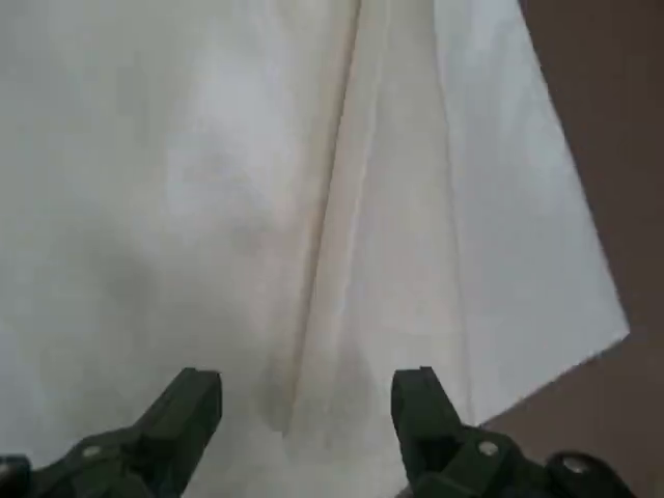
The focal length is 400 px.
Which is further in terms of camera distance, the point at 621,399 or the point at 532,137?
the point at 621,399

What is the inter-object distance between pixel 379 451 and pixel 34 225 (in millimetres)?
220

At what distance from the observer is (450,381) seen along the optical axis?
24.6cm

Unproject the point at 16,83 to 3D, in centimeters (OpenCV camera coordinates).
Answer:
(-14.9, -7.9, 18.6)

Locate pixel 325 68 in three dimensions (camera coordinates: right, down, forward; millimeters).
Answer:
(-6, -102, 222)

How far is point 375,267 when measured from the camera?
0.752 ft

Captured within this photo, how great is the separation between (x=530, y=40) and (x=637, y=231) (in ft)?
0.516

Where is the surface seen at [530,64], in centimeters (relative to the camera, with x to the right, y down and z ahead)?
(12.6, -12.2, 25.6)

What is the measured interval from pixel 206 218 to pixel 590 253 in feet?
0.848

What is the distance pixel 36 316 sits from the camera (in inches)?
7.71

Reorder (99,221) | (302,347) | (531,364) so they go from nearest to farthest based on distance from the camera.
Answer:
(99,221) → (302,347) → (531,364)

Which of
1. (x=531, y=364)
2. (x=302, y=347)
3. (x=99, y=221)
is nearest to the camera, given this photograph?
(x=99, y=221)

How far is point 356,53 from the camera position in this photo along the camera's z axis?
0.219m

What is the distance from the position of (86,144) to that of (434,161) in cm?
18.6

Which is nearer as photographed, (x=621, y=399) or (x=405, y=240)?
(x=405, y=240)

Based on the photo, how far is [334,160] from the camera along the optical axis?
0.723 ft

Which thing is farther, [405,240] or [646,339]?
[646,339]

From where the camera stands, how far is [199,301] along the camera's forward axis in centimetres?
21.6

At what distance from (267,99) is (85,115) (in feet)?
0.293

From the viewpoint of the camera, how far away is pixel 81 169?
19.6cm

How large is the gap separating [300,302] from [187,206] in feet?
0.265

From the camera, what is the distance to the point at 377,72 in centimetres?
22.1

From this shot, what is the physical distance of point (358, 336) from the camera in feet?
0.739
